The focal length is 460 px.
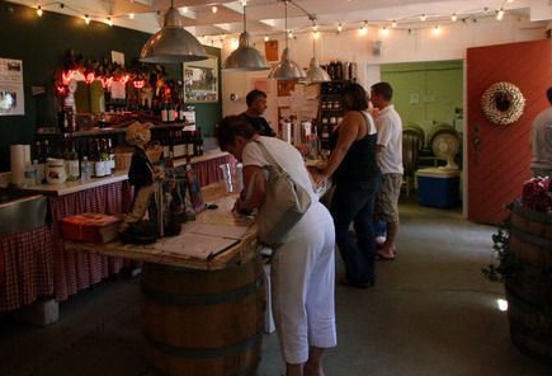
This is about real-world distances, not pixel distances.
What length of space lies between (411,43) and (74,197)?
576 centimetres

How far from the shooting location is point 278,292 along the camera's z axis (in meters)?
2.53

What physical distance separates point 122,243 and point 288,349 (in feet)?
3.41

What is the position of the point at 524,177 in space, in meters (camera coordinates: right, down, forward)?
(3.18, -0.18, 6.31)

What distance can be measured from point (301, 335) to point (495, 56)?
17.2ft

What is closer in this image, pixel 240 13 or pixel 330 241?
pixel 330 241

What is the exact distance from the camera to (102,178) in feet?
14.0

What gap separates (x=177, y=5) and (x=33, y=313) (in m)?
3.58

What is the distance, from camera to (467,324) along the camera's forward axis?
145 inches

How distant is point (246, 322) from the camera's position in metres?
2.65

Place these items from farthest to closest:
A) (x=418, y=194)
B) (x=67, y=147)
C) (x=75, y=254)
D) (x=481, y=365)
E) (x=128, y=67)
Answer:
1. (x=418, y=194)
2. (x=128, y=67)
3. (x=67, y=147)
4. (x=75, y=254)
5. (x=481, y=365)

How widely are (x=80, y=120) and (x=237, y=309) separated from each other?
3170 mm

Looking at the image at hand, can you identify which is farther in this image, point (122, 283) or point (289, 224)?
point (122, 283)

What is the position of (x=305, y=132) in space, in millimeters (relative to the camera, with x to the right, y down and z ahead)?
(470, -966, 7873)

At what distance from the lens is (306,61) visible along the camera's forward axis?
8.09 meters

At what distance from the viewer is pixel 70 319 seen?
3695 mm

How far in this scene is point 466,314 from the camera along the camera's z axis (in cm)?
386

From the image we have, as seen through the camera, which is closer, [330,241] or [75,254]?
[330,241]

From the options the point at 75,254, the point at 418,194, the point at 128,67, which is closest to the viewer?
the point at 75,254

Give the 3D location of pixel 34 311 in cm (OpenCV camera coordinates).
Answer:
(-190, 96, 359)

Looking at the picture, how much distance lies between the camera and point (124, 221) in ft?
8.09

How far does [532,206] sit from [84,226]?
2721 millimetres

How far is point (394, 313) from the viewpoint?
3867mm
